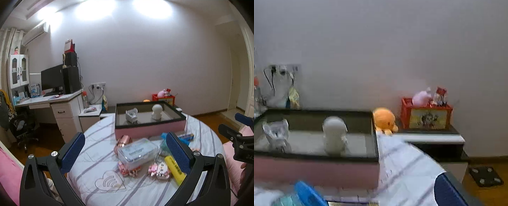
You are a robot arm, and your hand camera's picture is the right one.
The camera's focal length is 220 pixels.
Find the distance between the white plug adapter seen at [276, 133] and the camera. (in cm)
~43 centimetres.

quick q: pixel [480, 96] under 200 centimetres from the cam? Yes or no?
Yes.

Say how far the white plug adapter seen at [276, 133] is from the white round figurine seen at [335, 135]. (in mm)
~130 millimetres.

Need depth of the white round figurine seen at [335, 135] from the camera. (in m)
~0.43 metres.

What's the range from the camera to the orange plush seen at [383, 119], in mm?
~1299 millimetres.

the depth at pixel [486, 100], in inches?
~65 inches.

